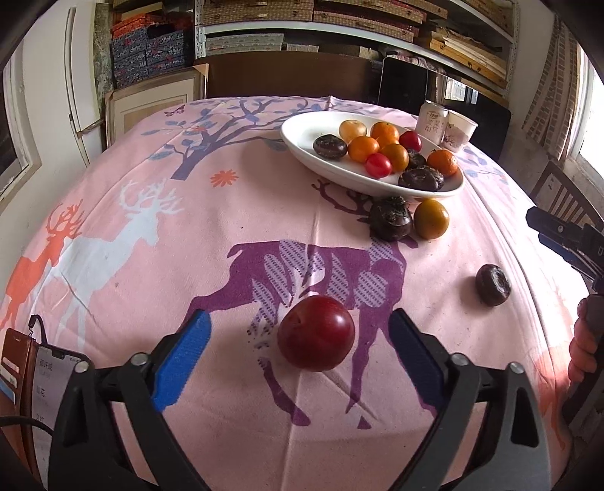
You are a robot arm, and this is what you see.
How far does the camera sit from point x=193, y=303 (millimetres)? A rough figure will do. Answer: around 143 mm
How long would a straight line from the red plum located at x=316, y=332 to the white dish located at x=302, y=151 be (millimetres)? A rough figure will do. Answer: around 177 mm
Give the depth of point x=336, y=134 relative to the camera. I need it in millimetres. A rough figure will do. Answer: around 342 mm
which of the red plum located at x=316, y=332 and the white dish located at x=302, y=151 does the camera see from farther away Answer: the white dish
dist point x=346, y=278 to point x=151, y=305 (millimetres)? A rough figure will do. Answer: around 144 mm
